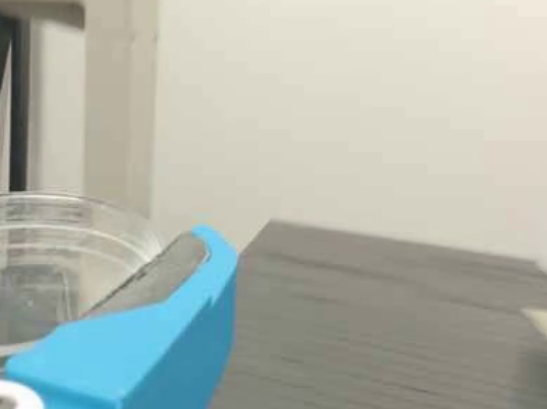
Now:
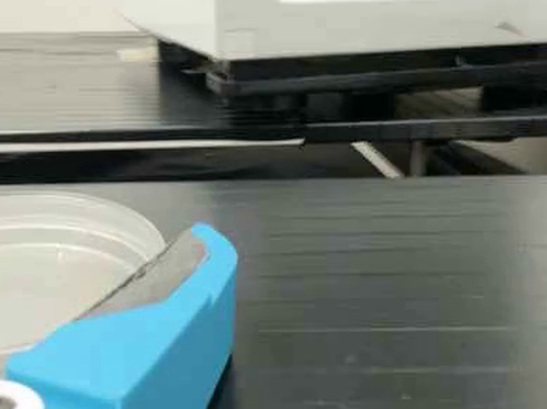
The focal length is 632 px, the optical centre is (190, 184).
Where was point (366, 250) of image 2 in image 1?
out of view
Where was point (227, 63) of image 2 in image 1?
out of view
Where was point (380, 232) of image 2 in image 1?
out of view
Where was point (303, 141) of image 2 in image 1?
out of view
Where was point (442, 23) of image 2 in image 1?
out of view
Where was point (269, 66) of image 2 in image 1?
out of view
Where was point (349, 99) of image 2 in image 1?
out of view
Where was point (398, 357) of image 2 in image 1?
out of view
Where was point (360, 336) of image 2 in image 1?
out of view
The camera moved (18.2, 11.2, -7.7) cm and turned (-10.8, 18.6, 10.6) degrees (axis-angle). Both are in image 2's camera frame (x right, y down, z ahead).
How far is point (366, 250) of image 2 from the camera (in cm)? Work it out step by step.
Match in image 1: out of view, so can't triangulate
Estimated depth ≈ 21.5 cm
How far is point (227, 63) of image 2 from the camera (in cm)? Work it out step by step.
Match in image 1: out of view, so can't triangulate
Estimated depth ≈ 38.6 cm
